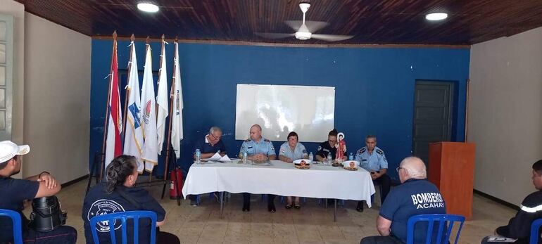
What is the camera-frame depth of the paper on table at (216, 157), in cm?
491.4
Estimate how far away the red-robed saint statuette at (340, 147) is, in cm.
512.5
